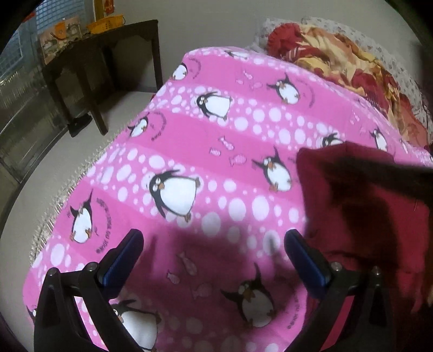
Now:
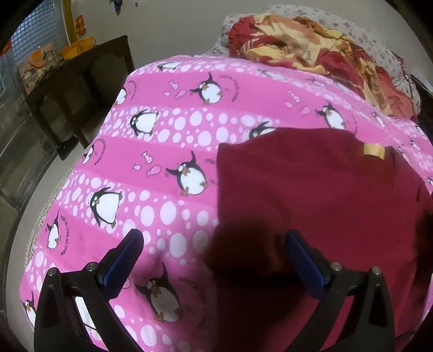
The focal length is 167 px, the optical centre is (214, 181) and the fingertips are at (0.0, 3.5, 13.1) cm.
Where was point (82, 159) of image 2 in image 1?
[128, 132]
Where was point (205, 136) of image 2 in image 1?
[285, 134]
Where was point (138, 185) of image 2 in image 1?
[220, 173]
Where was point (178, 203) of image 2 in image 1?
[269, 198]
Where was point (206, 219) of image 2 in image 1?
[297, 217]
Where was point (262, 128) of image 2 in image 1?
[332, 138]
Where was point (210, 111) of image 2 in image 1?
[289, 110]
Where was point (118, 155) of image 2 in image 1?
[185, 134]
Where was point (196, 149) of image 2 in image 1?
[278, 145]
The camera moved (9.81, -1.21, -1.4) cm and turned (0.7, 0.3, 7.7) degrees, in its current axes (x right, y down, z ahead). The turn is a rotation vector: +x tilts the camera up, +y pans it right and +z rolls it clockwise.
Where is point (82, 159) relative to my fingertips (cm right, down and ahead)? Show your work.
In image 1: (128, 132)
Lens distortion: too large to triangulate
Depth ≈ 21.8 cm
Right of the camera ≈ -22.5 cm
Down from the camera ≈ -3.7 cm
From the fingertips = (right, down, depth) - fingertips = (-22.5, -3.7, 21.8) - (0.0, 3.5, 13.1) = (-22.5, -7.2, 8.7) cm
Is that point where the fingertips would close? no
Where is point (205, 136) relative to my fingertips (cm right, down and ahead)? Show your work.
In image 1: (285, 134)
Lens distortion: too large to triangulate
Depth ≈ 22.0 cm
Right of the camera ≈ -1.1 cm
Down from the camera ≈ -6.1 cm
From the fingertips = (right, down, depth) - fingertips = (-1.1, -6.1, 22.0) - (0.0, 3.5, 13.1) = (-1.1, -9.6, 8.9) cm
Is that point where the fingertips would close? no
